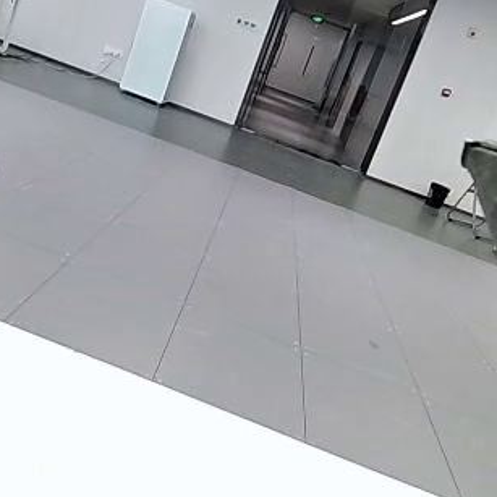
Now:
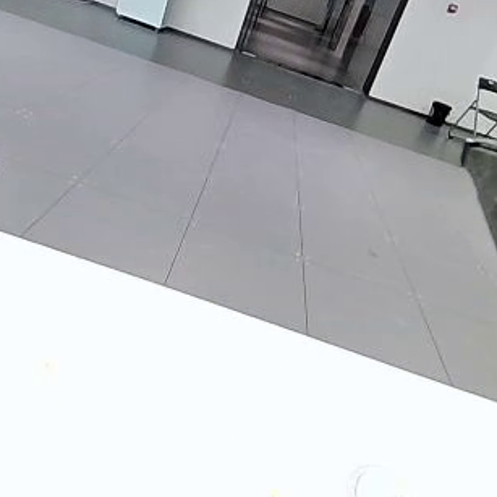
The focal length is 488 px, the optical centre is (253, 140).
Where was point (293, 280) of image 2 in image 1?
[290, 372]
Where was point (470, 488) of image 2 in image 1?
out of view
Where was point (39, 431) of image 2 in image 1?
out of view
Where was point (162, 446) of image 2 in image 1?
out of view
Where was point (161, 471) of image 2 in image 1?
out of view
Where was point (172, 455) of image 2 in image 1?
out of view
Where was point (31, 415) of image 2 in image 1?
out of view
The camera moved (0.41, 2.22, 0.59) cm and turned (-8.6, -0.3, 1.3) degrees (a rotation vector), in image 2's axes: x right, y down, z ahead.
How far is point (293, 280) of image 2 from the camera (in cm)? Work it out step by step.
Same point in image 1: (290, 372)
Lens distortion: small
Corrected for the turn = (290, 372) rotated by (8.6, 0.3, -1.3) degrees = (295, 287)
Disparity in y = 287 − 280 = 7 px, too small to triangulate
Depth by eye ≈ 163.4 cm
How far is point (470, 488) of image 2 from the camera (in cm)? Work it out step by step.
Same point in image 1: out of view, so can't triangulate
Depth by eye ≈ 34.2 cm
